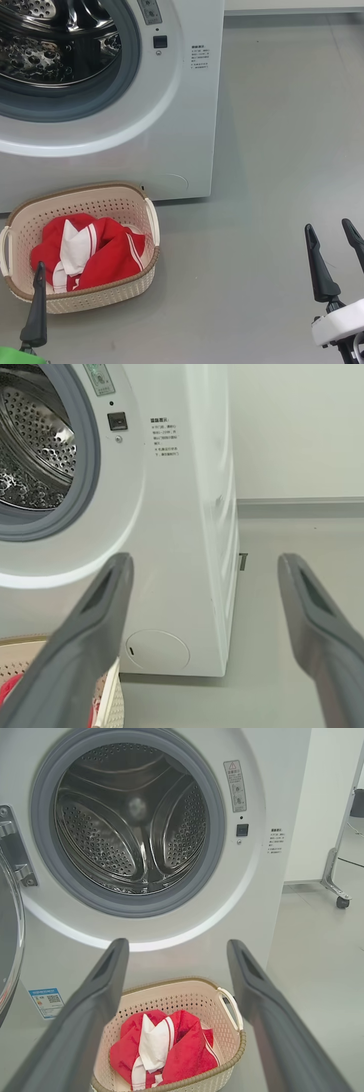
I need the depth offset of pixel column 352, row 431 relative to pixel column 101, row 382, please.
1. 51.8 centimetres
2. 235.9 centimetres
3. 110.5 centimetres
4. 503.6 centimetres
1. 51.8 centimetres
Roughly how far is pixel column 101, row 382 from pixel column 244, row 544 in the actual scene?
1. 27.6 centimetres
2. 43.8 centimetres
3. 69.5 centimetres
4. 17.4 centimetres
3. 69.5 centimetres
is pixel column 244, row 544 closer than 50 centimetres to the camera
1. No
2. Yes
1. No
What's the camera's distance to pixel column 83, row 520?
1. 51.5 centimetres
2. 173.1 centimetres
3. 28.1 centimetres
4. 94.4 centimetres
1. 51.5 centimetres
